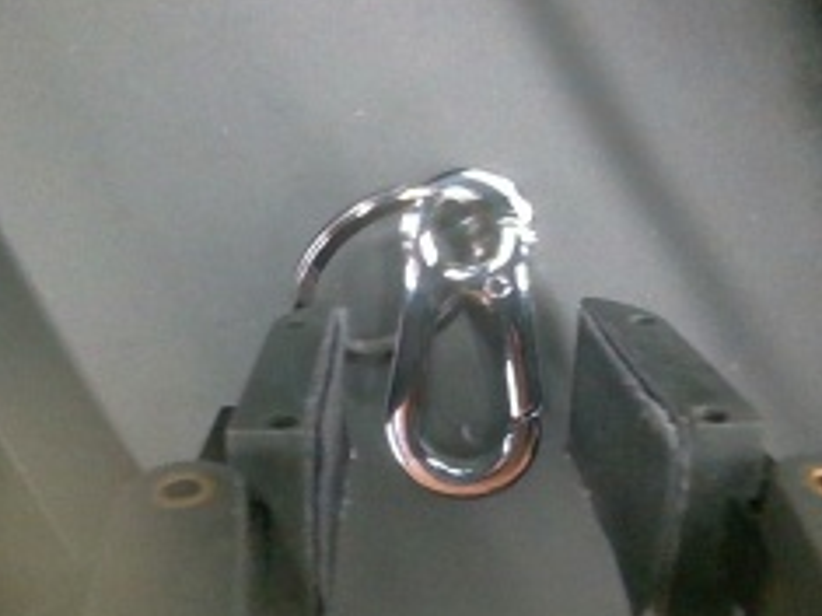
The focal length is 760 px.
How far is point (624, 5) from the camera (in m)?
0.119
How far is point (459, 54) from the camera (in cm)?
11.9
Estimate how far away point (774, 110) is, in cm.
12.0
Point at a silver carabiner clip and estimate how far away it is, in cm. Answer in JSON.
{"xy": [463, 211], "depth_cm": 12.0}
